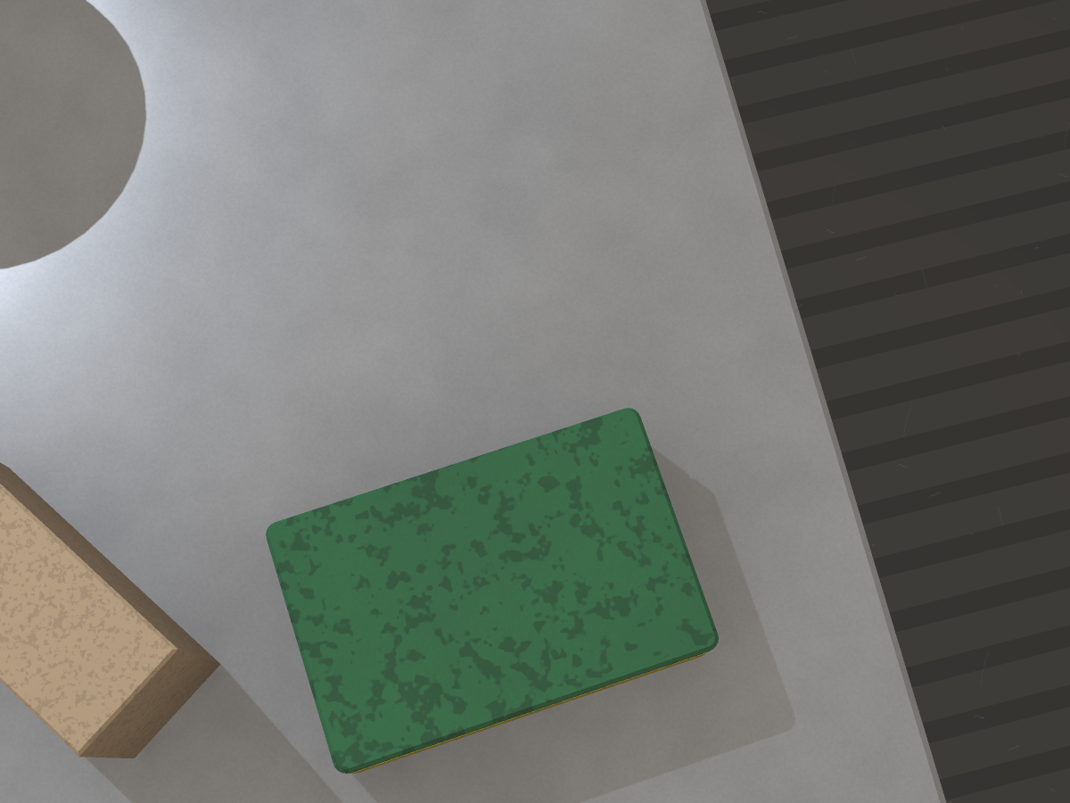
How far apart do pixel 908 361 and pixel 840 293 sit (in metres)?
0.078

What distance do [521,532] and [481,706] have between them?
1.69 inches

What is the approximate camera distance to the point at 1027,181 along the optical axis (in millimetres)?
1332

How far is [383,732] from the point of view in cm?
38.0

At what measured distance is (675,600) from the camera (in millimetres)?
388

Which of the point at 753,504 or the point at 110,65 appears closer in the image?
the point at 753,504

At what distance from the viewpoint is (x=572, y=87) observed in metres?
0.445

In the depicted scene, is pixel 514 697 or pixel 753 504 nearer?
pixel 514 697

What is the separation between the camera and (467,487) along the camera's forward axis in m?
0.394

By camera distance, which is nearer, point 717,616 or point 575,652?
point 575,652

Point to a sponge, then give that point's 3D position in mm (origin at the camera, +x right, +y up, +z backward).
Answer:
(489, 591), at (-11, -46, -388)

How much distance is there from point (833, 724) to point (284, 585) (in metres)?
0.143

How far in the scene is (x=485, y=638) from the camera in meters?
0.386

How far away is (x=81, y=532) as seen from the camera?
0.416m

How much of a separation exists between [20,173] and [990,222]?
40.56 inches

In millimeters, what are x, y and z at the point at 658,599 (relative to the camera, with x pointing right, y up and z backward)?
(30, -48, -388)

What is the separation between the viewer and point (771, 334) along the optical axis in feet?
1.407

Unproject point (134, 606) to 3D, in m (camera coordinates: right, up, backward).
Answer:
(-0.091, -0.047, -0.364)
